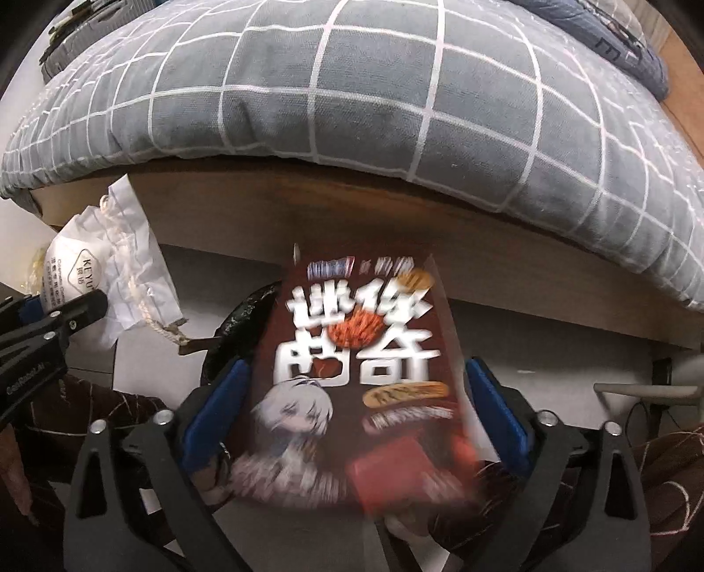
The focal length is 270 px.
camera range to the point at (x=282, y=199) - 188 mm
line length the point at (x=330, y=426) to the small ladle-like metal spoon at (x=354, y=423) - Small ladle-like metal spoon not visible
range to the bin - 295 mm
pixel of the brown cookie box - (x=348, y=335)
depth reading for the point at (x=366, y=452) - 77 mm
